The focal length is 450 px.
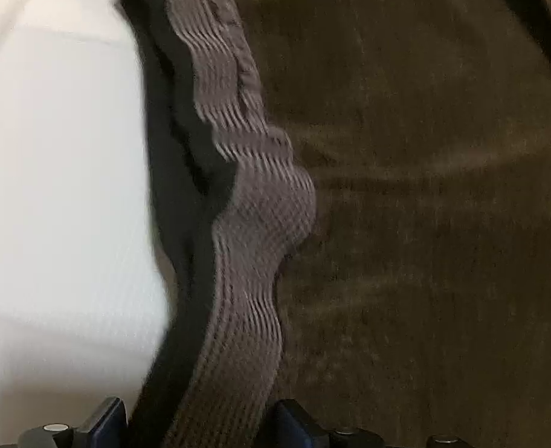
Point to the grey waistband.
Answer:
(234,210)

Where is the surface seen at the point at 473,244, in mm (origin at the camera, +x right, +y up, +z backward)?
(99, -7, -210)

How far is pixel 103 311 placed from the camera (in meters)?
0.175

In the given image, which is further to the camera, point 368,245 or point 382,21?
point 382,21

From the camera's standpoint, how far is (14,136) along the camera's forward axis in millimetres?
186

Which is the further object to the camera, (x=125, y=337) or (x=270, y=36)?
(x=270, y=36)

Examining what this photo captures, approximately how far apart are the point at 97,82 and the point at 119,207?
0.070 meters

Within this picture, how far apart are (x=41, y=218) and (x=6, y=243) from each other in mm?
19

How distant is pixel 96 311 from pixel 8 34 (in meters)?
0.163

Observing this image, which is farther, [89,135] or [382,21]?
[382,21]

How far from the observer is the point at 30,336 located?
16.3 centimetres

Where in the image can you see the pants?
(446,187)

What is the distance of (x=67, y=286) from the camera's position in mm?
174

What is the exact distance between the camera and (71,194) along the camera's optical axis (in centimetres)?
18.6

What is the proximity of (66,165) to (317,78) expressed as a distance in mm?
127

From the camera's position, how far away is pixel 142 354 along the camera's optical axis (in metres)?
0.174

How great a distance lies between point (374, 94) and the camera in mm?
221

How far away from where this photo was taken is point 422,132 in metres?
0.221

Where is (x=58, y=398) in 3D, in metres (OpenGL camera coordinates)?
(-0.088, -0.070, -0.159)
